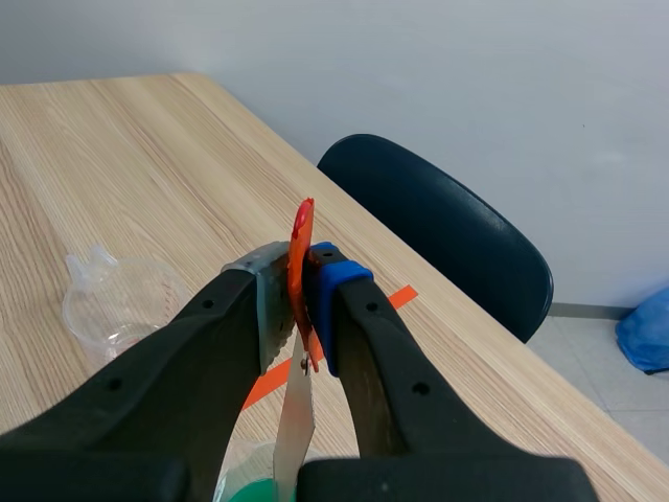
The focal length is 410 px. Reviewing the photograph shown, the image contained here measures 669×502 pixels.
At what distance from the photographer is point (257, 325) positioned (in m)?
0.103

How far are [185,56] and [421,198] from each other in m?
0.560

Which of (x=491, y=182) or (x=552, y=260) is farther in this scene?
(x=552, y=260)

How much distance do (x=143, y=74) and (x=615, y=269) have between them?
1620 mm

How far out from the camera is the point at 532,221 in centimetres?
126.6

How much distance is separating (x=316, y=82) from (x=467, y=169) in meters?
0.471

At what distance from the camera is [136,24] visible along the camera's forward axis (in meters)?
0.759

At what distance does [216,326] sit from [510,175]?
1.177 metres

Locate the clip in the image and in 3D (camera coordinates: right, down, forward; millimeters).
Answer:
(301, 245), at (-11, -1, 116)

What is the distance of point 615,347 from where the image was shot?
5.470 ft

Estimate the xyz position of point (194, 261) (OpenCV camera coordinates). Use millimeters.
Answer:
(-176, 16, 492)

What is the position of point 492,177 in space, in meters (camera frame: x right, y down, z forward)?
(0.417, -0.197, 1.123)

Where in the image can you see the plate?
[294,423]

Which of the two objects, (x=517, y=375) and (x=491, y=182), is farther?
(x=491, y=182)

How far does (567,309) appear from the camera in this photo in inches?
65.18

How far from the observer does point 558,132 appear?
1.041 metres

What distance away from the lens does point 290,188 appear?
64.3 cm

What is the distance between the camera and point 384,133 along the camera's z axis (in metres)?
0.988

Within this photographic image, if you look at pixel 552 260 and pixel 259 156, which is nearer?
pixel 259 156
